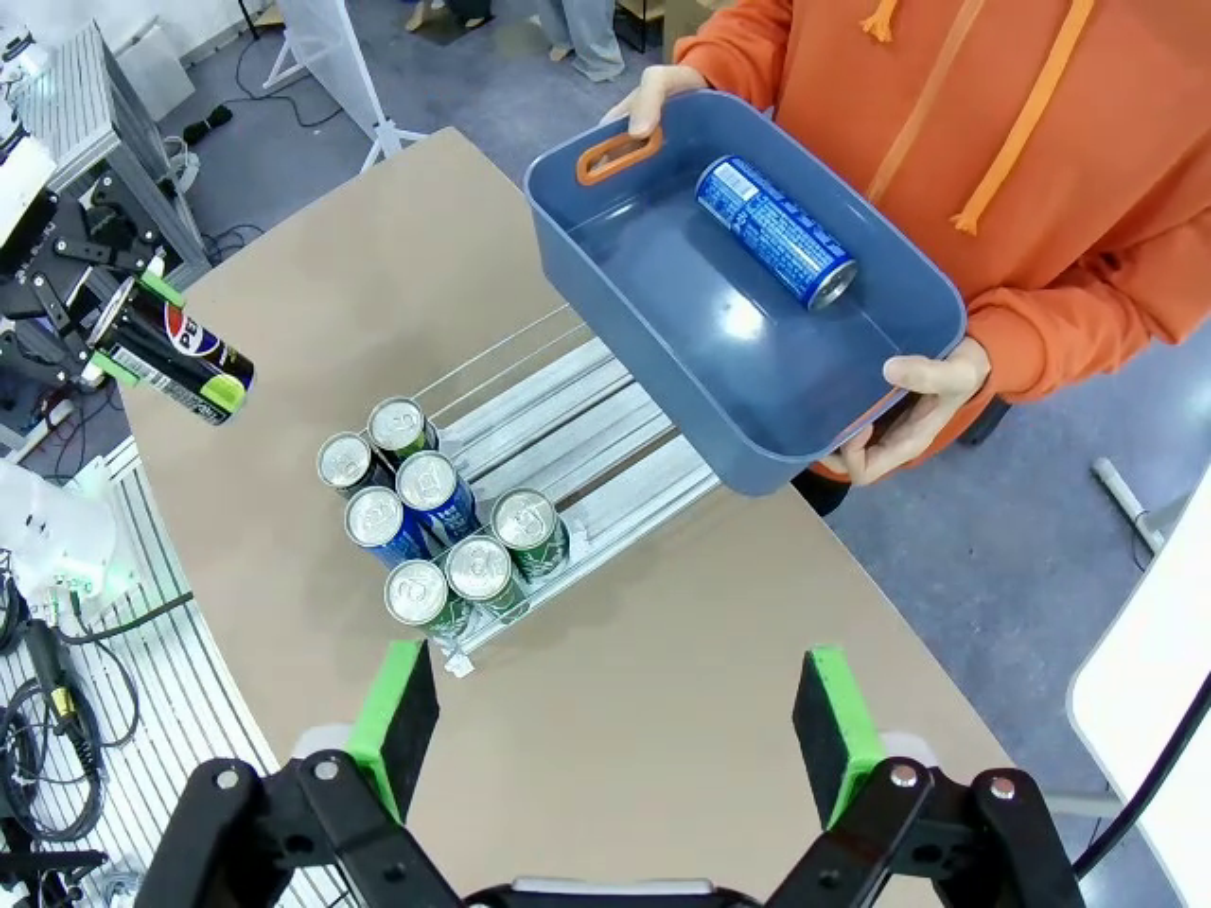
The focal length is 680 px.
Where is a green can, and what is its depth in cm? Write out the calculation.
Pixel: (422, 604)
Edge pixels: (415, 626), (442, 572)
Span in the image = √((442 - 415)² + (626 - 572)²) = 60 px
True span ≈ 4.8 cm
Depth = focal length · true span / span in the image = 680 · 4.8 / 60 = 54.4 cm
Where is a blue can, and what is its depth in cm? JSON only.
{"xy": [381, 524], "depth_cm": 53.3}
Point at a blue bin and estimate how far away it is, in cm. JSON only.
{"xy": [767, 383], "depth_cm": 49.4}
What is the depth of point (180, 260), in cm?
170.5
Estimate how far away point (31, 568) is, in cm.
67.9
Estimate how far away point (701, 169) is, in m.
0.55
